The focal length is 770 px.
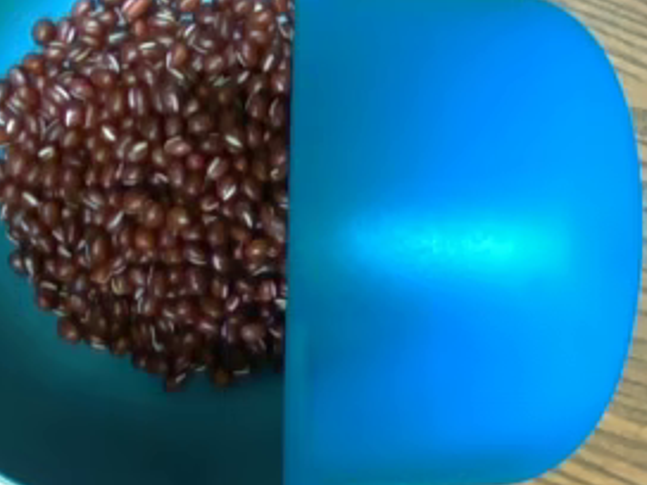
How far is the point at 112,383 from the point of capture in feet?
0.719

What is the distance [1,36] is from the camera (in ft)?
0.691

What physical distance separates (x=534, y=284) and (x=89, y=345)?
0.155 meters

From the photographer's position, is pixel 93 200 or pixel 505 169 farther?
pixel 93 200

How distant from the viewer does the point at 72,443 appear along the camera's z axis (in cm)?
19.4

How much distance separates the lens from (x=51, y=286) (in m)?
0.217

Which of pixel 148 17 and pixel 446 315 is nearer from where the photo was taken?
pixel 446 315

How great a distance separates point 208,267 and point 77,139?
0.167 ft

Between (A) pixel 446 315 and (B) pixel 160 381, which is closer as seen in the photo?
(A) pixel 446 315

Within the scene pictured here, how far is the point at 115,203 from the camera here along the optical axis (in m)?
0.209

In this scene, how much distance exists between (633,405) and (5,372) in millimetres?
224

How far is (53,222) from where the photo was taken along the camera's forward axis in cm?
21.4

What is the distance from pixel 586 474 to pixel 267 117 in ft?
0.618

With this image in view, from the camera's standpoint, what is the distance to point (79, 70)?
214mm

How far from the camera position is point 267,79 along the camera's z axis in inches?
8.38

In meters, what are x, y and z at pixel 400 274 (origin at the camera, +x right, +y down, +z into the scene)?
(0.010, 0.004, 0.098)

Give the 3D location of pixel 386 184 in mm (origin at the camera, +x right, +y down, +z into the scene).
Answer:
(8, -7, 99)
